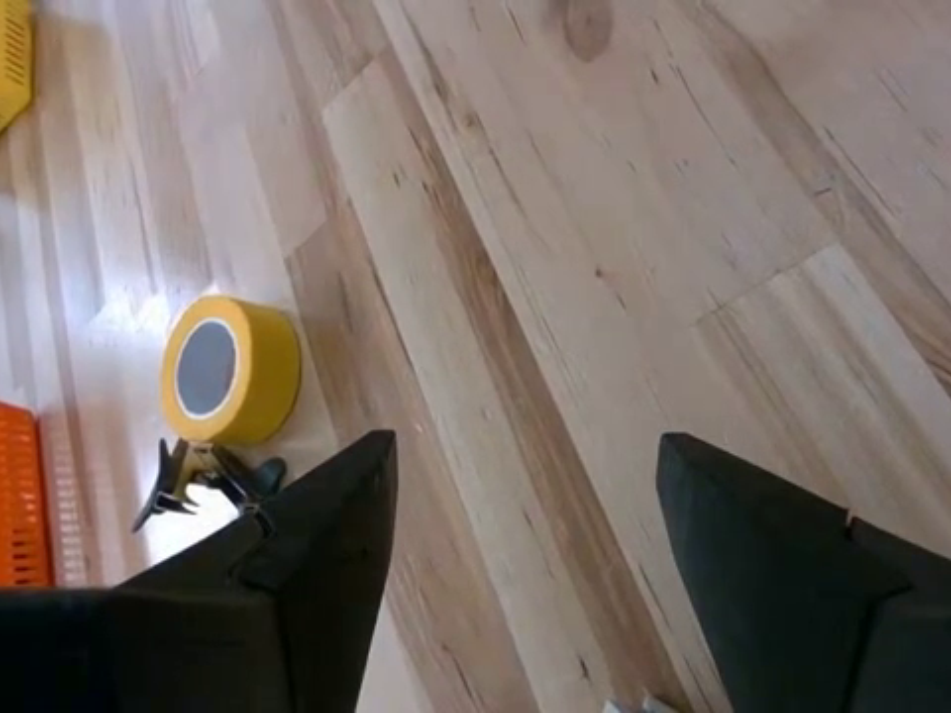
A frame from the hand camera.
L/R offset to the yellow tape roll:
left: 11 centimetres
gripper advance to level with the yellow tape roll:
14 centimetres
